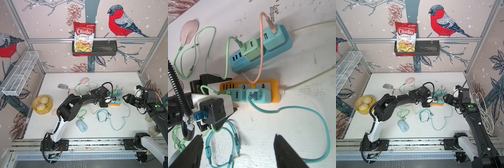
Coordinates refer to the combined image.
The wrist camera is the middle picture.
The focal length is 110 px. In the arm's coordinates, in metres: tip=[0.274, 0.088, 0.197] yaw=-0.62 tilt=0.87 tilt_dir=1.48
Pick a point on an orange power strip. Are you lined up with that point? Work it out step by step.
Orange power strip: at (275, 82)
Spot straight below the gripper: (282, 120)
Gap right in the image ≈ 0.001 m
Gap up in the image ≈ 0.073 m
Image right, in the arm's axes = (cos(yaw), sin(yaw)) = (cos(-0.62), sin(-0.62)) = (0.814, -0.581)
Image up, in the arm's axes = (-sin(yaw), cos(yaw)) = (0.581, 0.814)
Move = gap right * image right + gap up * image up = 0.001 * (0.814, -0.581) + 0.073 * (0.581, 0.814) = (0.043, 0.059) m
New position = tip + move = (0.274, 0.088) + (0.043, 0.059) = (0.317, 0.147) m
Distance to move = sqrt(0.043^2 + 0.059^2) = 0.073 m
Lined up (within 0.02 m)? 0.073 >= 0.02, so no
